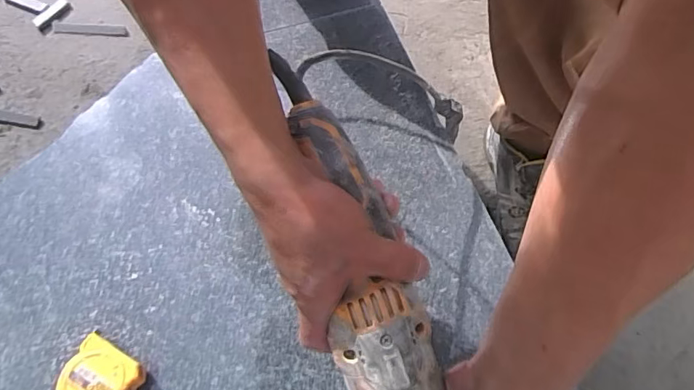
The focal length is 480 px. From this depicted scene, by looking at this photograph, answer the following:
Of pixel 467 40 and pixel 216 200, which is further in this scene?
pixel 467 40

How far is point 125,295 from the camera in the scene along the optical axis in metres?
0.455

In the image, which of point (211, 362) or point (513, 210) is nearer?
point (211, 362)

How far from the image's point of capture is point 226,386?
0.429m

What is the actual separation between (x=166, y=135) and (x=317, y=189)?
0.999 feet

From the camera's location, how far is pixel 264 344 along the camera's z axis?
0.443m

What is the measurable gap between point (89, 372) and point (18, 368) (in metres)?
0.080

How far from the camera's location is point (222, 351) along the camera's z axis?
44.0 cm

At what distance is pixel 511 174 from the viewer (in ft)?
2.298

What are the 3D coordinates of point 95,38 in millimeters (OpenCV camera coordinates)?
(-451, -283, 855)

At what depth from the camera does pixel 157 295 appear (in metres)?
0.455

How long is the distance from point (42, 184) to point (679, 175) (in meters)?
0.535

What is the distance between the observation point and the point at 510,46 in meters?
0.576

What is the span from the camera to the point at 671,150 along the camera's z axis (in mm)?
181

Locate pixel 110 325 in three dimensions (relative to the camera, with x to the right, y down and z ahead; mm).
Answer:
(-212, 117, 443)

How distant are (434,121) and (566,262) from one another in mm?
331

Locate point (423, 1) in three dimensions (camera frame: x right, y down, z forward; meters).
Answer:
(0.150, -0.378, 0.917)

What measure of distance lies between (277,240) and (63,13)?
845 mm

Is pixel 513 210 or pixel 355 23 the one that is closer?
pixel 355 23

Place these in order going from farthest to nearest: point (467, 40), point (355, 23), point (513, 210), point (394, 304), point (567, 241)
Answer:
point (467, 40) > point (513, 210) > point (355, 23) > point (394, 304) > point (567, 241)

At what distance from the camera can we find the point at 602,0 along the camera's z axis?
1.476 feet

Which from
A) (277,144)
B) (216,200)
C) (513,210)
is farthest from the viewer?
(513,210)

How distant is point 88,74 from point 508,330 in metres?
0.832
